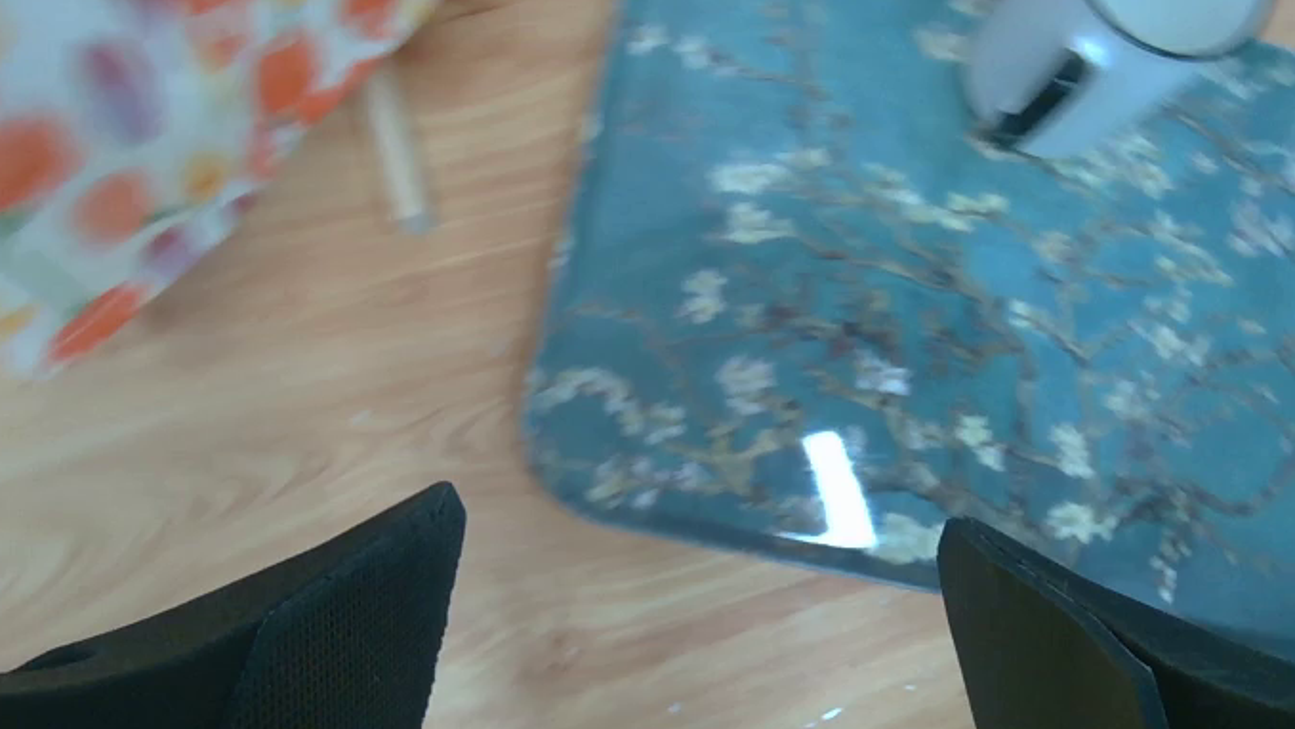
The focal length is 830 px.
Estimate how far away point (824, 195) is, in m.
0.385
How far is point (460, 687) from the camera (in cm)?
34.2
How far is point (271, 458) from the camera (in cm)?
34.0
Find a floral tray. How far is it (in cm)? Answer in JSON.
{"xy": [893, 329], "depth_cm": 38.3}
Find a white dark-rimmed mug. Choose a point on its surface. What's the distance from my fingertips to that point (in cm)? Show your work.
Where the fingertips would meet: at (699, 521), depth: about 14.9 cm
White dark-rimmed mug: at (1107, 27), depth: about 31.0 cm
Ahead = object depth - fingertip depth = 31.0 - 14.9 = 16.1 cm
Right of the fingertips: about 15.4 cm
Down from the fingertips: about -16.7 cm
Total distance = sqrt(ahead^2 + right^2 + down^2) = sqrt(16.1^2 + 15.4^2 + (-16.7)^2) = 27.8 cm
